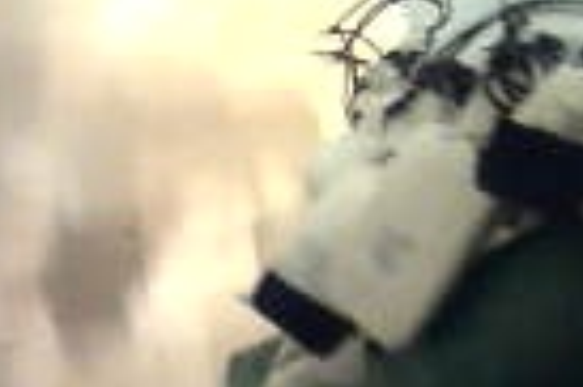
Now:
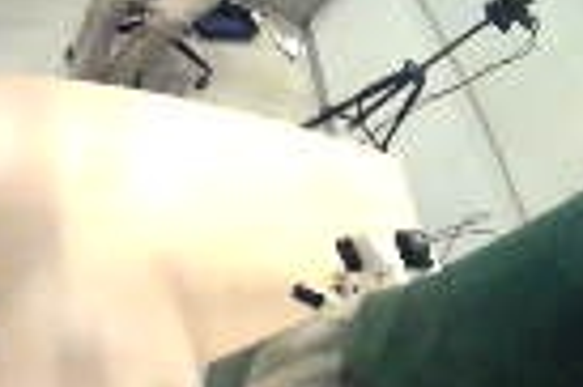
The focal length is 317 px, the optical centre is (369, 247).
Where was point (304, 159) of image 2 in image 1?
out of view
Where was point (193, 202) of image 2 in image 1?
[154, 2]
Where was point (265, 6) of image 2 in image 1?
out of view
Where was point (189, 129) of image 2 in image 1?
out of view
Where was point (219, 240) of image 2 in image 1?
[179, 50]
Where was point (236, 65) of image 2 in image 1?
out of view
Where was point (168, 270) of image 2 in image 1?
[110, 78]
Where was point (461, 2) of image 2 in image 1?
out of view
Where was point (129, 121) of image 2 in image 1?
out of view
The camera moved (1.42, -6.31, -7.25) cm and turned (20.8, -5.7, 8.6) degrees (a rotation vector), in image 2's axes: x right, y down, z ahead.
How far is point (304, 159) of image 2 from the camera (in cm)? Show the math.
Same point in image 1: out of view, so can't triangulate
Depth ≈ 64.2 cm
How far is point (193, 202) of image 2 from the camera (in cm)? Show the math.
Same point in image 1: (154, 2)
Lens distortion: too large to triangulate
Depth ≈ 43.3 cm
